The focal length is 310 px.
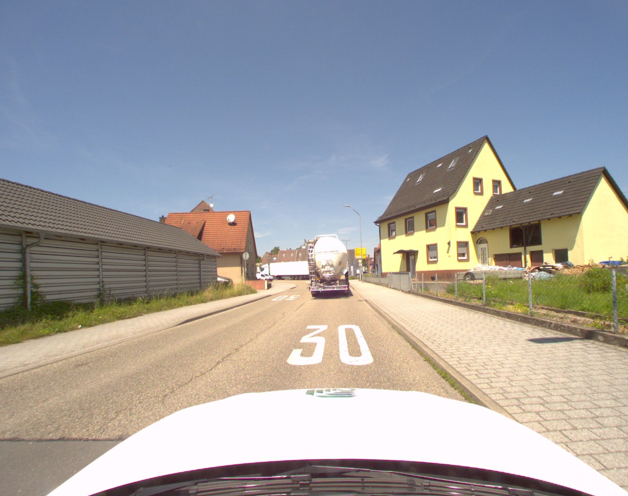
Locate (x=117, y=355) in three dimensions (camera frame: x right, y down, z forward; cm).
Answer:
(-384, 211, 606)

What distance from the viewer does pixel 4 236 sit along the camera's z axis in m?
8.93

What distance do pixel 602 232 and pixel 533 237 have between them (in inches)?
147

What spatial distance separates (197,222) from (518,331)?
113ft

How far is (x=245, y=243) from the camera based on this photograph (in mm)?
33445

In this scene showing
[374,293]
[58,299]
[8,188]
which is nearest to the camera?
[58,299]

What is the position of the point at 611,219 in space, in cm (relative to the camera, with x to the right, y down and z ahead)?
(1933, -180, 1929)

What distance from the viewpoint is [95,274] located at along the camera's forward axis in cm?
1185

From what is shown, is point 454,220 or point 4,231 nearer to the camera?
point 4,231

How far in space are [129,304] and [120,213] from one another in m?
7.17

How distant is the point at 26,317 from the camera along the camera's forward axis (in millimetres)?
8885

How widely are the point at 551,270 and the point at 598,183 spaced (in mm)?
6657

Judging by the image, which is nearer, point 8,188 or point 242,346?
point 242,346

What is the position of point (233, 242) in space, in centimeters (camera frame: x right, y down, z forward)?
(-857, -55, 3355)

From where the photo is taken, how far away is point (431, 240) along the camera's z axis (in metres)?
26.7

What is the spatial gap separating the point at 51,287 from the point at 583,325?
553 inches

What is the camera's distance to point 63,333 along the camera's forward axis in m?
8.47

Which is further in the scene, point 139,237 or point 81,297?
point 139,237

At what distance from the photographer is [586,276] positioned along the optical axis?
361 inches

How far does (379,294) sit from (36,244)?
51.9 ft

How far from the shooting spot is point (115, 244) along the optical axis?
13.0m

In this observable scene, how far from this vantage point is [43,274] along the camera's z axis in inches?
390

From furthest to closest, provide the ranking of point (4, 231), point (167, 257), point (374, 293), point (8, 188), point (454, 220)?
1. point (454, 220)
2. point (374, 293)
3. point (167, 257)
4. point (8, 188)
5. point (4, 231)
